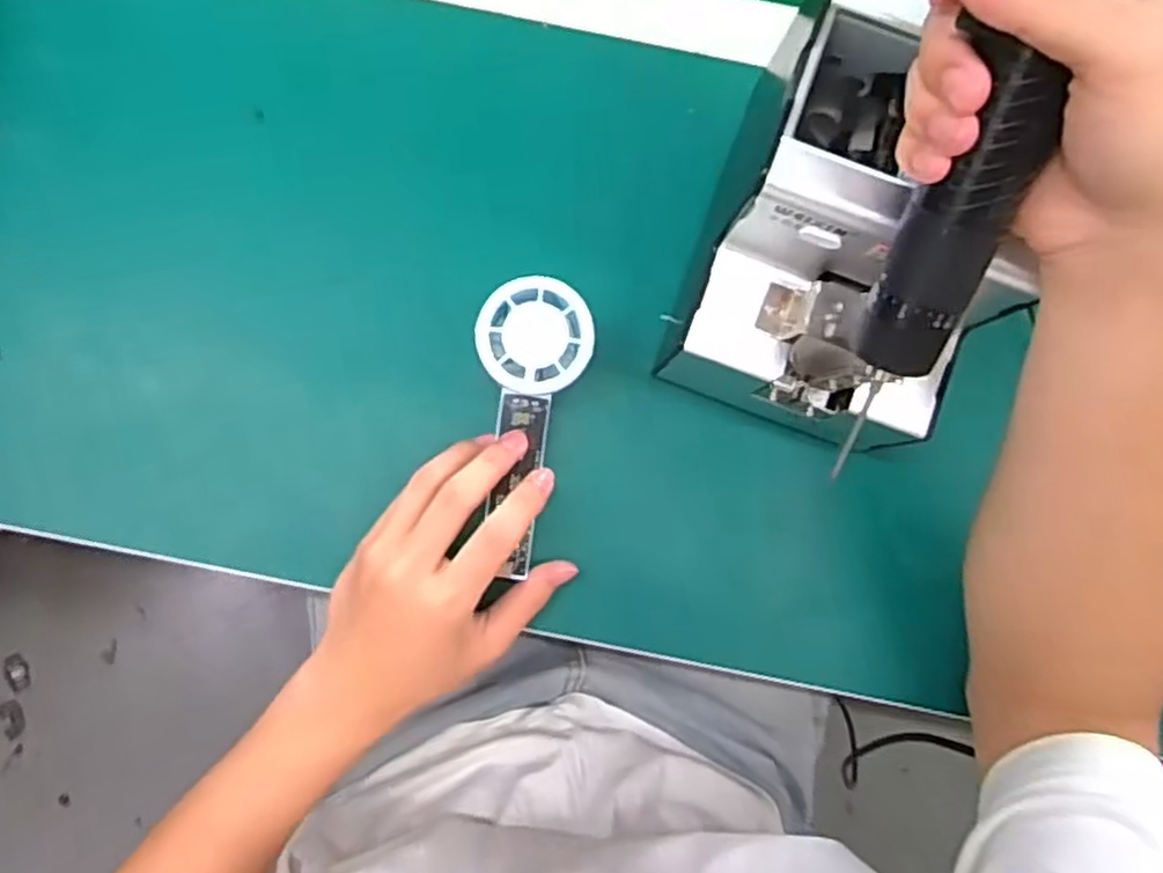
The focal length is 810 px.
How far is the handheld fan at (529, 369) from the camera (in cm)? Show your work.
Edge pixels: (521, 277), (521, 579)
Physical size: about 15.2 cm
Size in the image = 579 - 277 = 302 px
Depth = focal length * physical size / size in the image = 810 * 15.2 / 302 = 40.8 cm
